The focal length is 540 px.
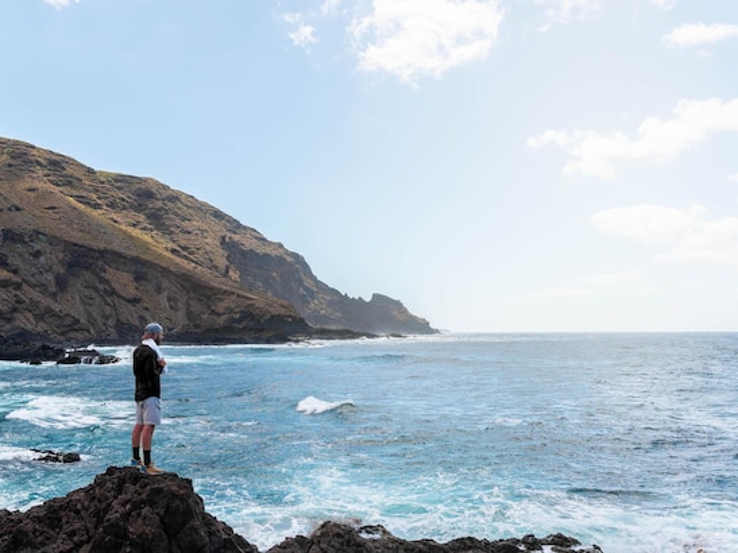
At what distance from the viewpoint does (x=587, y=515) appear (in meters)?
15.2

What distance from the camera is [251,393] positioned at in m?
42.2

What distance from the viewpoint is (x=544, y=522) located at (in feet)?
47.6

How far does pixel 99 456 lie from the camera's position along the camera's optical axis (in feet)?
66.7

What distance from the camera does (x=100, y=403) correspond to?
34156 millimetres

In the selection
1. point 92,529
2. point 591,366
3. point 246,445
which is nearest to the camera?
point 92,529

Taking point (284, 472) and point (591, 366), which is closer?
point (284, 472)

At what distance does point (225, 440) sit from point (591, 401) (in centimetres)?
2737

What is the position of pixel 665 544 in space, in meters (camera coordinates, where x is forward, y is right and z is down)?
(13.37, 7.28, 6.58)

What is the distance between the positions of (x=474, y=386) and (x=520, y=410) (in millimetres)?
14505

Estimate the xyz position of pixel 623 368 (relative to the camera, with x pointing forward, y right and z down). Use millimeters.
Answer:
(72314, 33883, 12315)

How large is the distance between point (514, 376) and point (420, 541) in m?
49.7

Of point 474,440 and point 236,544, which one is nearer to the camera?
point 236,544

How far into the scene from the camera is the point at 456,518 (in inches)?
581

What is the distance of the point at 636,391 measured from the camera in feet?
151

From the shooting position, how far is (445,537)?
13.4 m

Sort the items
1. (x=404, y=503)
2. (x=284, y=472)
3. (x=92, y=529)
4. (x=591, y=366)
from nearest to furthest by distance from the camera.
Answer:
(x=92, y=529)
(x=404, y=503)
(x=284, y=472)
(x=591, y=366)

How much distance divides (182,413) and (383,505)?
19.5 meters

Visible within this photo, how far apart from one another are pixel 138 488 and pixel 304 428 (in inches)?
789

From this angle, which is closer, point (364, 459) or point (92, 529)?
point (92, 529)

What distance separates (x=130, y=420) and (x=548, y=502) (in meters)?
21.9

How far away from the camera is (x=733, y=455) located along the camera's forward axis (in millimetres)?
22940

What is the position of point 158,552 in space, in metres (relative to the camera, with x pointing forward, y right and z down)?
(7.85, -3.08, 4.04)
